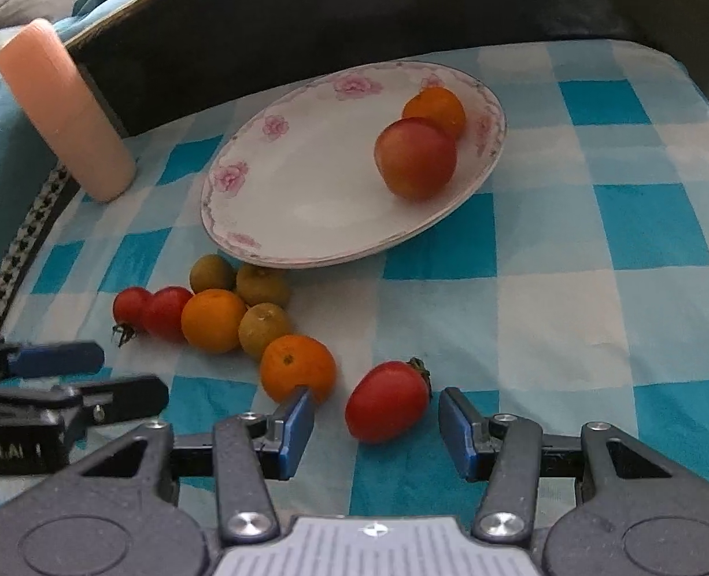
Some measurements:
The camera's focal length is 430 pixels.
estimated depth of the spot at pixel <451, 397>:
5in.
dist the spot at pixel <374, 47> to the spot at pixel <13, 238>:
15in.
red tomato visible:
Yes.
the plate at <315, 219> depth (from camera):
10in.
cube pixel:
No cube in view.
